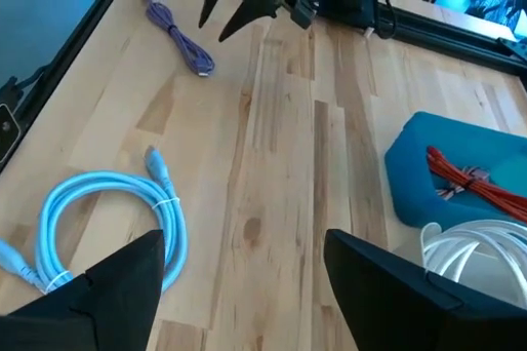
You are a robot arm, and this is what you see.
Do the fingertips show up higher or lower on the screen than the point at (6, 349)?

higher

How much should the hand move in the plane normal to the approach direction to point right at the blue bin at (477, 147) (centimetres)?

31.4 right; 4.5 down

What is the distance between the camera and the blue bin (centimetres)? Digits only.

41.4

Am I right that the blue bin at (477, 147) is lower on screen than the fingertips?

no

